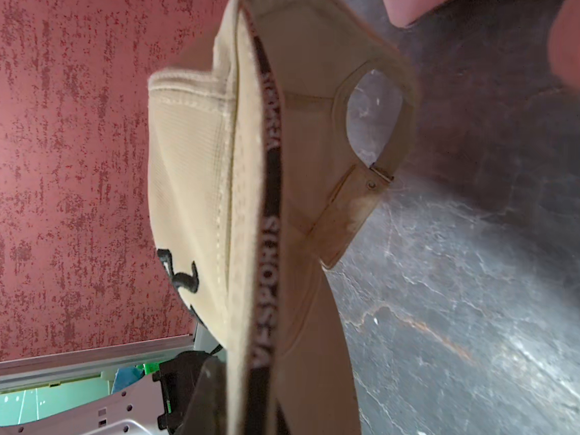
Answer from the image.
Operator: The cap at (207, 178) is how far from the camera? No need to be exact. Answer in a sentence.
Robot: The estimated depth of the cap at (207, 178) from the camera is 4 in.
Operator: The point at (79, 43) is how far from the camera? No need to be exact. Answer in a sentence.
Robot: The estimated depth of the point at (79, 43) from the camera is 17 in.
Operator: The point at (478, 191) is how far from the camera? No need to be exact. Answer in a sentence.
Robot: The estimated depth of the point at (478, 191) from the camera is 10 in.
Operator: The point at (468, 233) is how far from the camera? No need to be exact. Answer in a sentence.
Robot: The estimated depth of the point at (468, 233) from the camera is 10 in.
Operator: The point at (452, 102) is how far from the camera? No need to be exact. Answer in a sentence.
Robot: The estimated depth of the point at (452, 102) from the camera is 10 in.
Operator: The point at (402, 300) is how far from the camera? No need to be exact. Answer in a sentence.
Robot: The estimated depth of the point at (402, 300) from the camera is 12 in.
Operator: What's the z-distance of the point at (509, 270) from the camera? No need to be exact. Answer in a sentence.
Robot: Relative to the camera, the point at (509, 270) sits at a depth of 9 in.
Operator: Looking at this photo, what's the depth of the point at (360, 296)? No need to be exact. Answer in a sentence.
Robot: In camera coordinates, the point at (360, 296) has a depth of 14 in.
